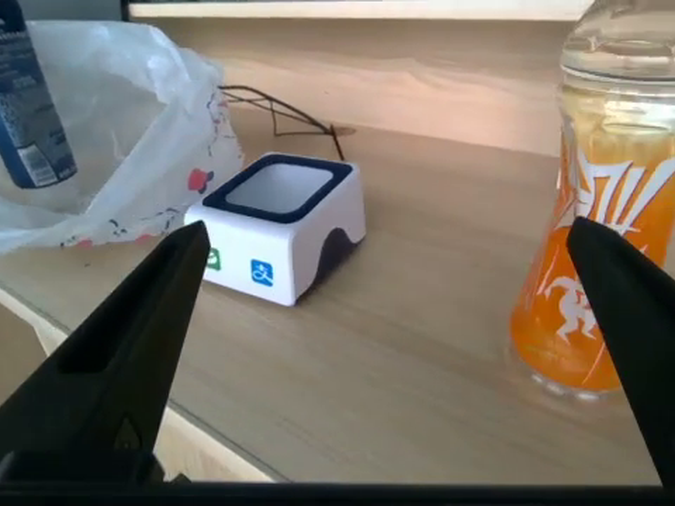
the surface at 186,86 observed depth: 43.3 centimetres
farther one between the surface at 667,62 and the surface at 511,225: the surface at 511,225
the surface at 214,342 observed depth: 29.8 centimetres
the surface at 296,286 distance from lens: 30.6 centimetres
true distance the surface at 296,286 to the surface at 511,225: 22.0 centimetres
depth reading for the surface at 269,315: 31.8 centimetres
the surface at 308,294 depth (from camera): 33.7 centimetres
